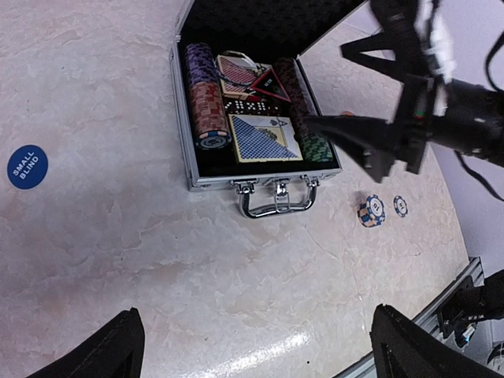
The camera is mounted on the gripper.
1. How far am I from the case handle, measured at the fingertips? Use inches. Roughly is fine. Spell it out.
Nine inches
